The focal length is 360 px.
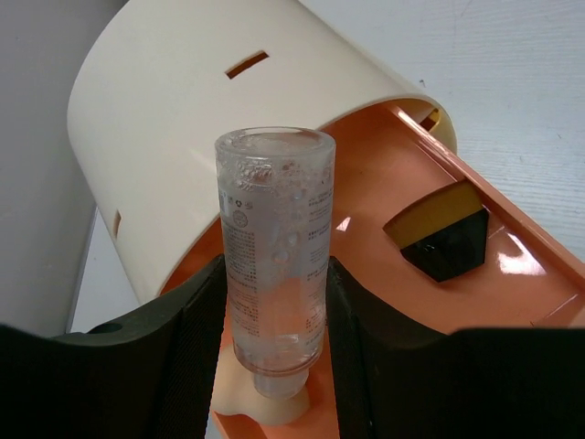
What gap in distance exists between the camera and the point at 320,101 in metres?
0.157

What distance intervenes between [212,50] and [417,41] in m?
0.285

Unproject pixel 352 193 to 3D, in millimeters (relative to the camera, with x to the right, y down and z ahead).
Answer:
(33, -18, 201)

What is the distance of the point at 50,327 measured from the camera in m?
0.681

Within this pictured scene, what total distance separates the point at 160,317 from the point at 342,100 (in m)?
0.119

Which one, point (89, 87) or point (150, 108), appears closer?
point (150, 108)

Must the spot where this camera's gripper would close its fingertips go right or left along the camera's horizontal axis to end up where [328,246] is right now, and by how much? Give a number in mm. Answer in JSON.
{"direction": "right", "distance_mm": 20}

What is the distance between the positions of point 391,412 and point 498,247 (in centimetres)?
13.4

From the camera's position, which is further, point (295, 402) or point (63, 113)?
point (63, 113)

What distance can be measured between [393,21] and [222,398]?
0.407 metres

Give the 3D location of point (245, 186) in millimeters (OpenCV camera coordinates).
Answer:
(-15, -12, 112)

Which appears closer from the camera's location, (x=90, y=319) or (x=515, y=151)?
(x=515, y=151)

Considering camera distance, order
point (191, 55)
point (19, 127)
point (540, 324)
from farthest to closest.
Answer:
point (19, 127) > point (191, 55) > point (540, 324)

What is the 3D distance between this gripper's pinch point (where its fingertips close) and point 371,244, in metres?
0.067

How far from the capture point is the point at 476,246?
16.5cm

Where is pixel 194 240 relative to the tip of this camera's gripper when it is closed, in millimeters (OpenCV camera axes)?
(-37, -10, 8)

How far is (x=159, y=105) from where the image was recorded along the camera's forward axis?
18.3 centimetres

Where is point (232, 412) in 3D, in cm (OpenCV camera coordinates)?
(-3.3, 10.3, 19.7)

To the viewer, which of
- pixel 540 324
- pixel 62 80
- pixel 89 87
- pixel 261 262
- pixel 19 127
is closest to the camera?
pixel 261 262

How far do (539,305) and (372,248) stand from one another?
80 mm

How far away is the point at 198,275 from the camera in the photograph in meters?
0.120

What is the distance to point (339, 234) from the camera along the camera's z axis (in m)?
0.203

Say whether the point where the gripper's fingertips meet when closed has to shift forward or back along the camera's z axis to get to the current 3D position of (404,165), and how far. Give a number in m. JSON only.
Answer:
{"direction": "forward", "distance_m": 0.042}

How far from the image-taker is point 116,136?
20.0cm

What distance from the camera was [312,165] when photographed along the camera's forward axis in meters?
0.113

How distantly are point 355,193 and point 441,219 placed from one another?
0.051m

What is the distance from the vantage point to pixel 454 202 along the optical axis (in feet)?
0.539
